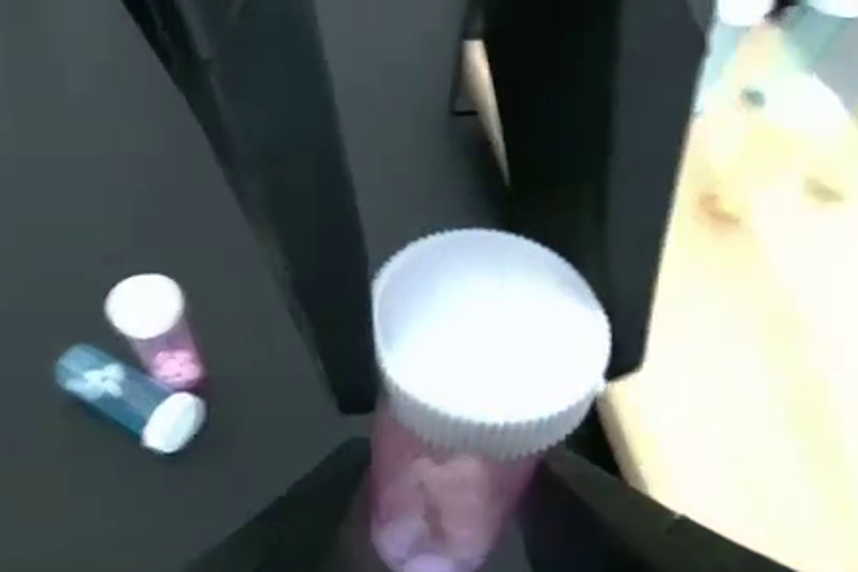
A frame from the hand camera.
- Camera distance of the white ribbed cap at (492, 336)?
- That's 65 mm.
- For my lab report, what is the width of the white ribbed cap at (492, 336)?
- About 24 mm, judging by the image.
